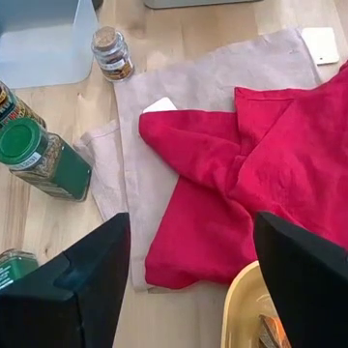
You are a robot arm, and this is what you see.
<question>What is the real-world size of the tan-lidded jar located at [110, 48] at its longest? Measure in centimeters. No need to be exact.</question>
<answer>6</answer>
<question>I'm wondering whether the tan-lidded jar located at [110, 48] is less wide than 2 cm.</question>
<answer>No.</answer>
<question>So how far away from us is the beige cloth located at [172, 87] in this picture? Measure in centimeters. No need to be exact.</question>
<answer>38</answer>
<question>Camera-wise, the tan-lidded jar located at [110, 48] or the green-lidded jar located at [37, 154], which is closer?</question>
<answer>green-lidded jar</answer>
